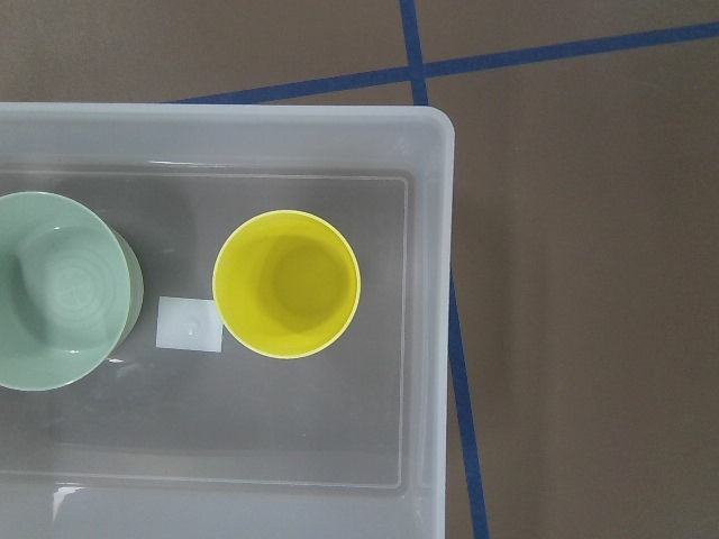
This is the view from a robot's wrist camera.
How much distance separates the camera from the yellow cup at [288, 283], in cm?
Approx. 34.7 cm.
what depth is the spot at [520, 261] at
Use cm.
Approx. 34.7 cm.
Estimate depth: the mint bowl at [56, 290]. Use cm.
Approx. 35.7 cm.
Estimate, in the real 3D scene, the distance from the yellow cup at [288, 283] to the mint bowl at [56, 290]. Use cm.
Approx. 16.0 cm.
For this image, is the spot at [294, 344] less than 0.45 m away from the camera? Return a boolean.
True
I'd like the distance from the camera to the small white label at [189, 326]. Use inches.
Approx. 14.0 in.
